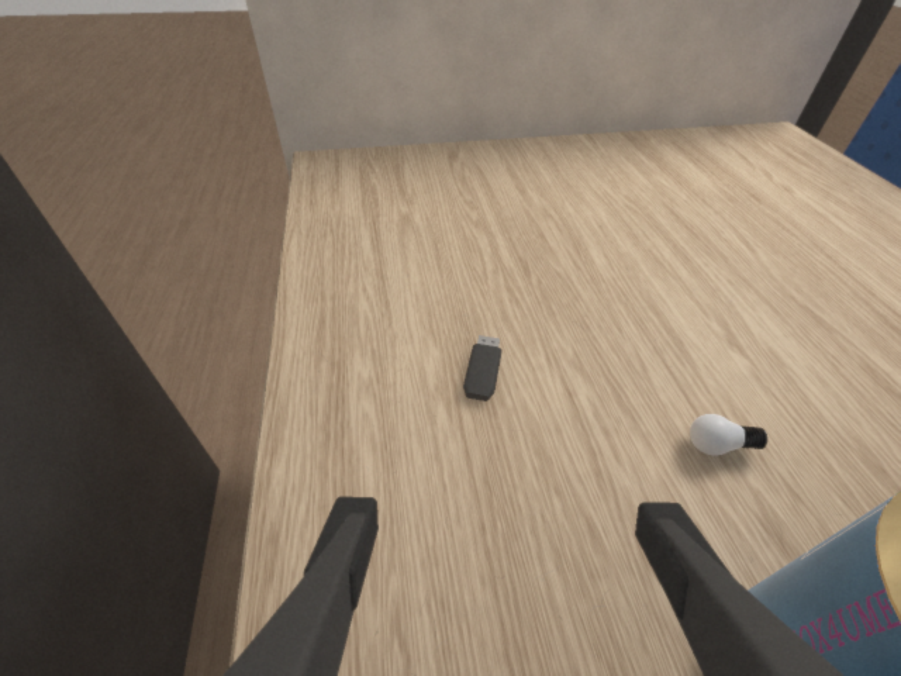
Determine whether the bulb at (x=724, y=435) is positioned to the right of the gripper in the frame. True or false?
True

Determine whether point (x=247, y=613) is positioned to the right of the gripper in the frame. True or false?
False

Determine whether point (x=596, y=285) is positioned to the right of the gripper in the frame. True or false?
True

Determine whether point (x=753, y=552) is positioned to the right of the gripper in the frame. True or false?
True

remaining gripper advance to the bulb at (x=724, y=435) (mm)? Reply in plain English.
Looking down the gripper's axis, the fingertips are behind the bulb at (x=724, y=435) by 128 mm.

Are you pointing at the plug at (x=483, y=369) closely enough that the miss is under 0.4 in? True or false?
False

